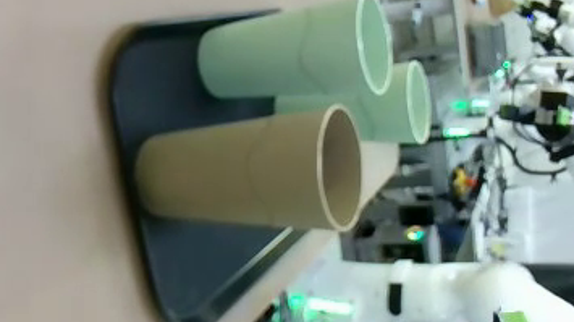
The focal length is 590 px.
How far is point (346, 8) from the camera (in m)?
0.462
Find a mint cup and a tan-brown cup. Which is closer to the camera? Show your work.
Mint cup: at (325, 49), depth ≈ 46.5 cm
Tan-brown cup: at (282, 170), depth ≈ 37.7 cm
Comparison: 37.7 < 46.5
Closer to the camera: tan-brown cup
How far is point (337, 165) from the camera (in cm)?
44.5
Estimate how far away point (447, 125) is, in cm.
226.3
